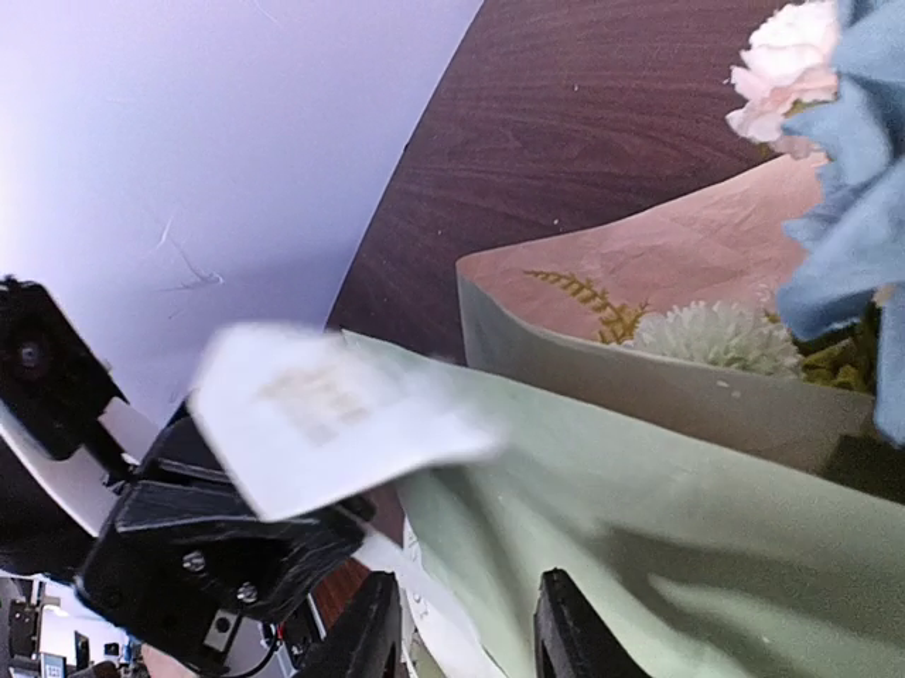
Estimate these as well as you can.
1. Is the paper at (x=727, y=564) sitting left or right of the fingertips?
right
